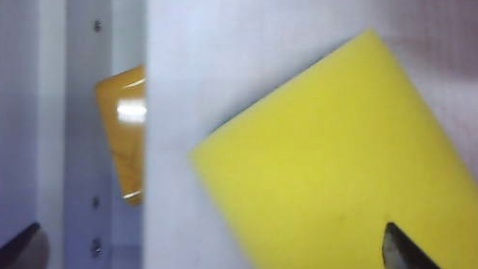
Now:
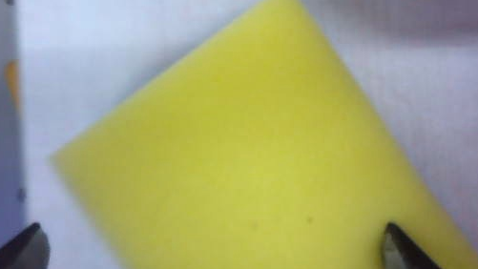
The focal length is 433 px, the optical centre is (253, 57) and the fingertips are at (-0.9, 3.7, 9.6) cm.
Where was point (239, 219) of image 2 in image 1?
[332, 211]
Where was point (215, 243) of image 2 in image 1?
[313, 229]
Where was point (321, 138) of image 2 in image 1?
[401, 151]
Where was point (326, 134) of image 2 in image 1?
[406, 147]
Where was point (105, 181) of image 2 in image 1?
[229, 175]
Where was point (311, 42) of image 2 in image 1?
[395, 74]
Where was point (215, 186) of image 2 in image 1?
[313, 184]
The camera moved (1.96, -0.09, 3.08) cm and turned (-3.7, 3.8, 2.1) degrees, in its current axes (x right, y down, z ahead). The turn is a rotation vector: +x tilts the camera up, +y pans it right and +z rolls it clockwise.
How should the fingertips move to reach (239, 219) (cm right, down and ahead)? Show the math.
Match in image 1: (332, 211)
Lens distortion: small
Corrected for the turn = (332, 211) rotated by (3.7, -3.8, -2.1) degrees = (306, 176)
Shift in x = 306 - 239 = 67 px
Pixels from centre = 306 - 253 = 53 px
Depth = (focal length * move right - pixels from centre * move ahead) / shift = (433 * 1.96 - 53 * 3.08) / 67 = (848.68 - 163.24) / 67 = 685.44 / 67 = 10.2 cm
Right of the camera = (x - centre x) * depth / focal length = (239 - 253) * 10.2 / 433 = -0.3 cm
Down from the camera = (y - centre y) * depth / focal length = (219 - 57) * 10.2 / 433 = 3.8 cm
From the fingertips = (right, down, depth) - fingertips = (-0.3, 3.8, 10.2) - (-0.9, 3.7, 9.6) = (0.6, 0.1, 0.6) cm
Would closing now pinch that exact spot? maybe
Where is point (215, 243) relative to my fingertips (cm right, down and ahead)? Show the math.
Match in image 1: (313, 229)
Lens distortion: small
Corrected for the turn = (313, 229) rotated by (3.7, -3.8, -2.1) degrees = (288, 195)
Shift in x = 288 - 215 = 73 px
Pixels from centre = 288 - 253 = 35 px
Depth = (focal length * move right - pixels from centre * move ahead) / shift = (433 * 1.96 - 35 * 3.08) / 73 = (848.68 - 107.8) / 73 = 740.88 / 73 = 10.1 cm
Right of the camera = (x - centre x) * depth / focal length = (215 - 253) * 10.1 / 433 = -0.9 cm
Down from the camera = (y - centre y) * depth / focal length = (243 - 57) * 10.1 / 433 = 4.3 cm
From the fingertips = (right, down, depth) - fingertips = (-0.9, 4.3, 10.1) - (-0.9, 3.7, 9.6) = (0.0, 0.6, 0.5) cm
Would closing now pinch that exact spot? yes
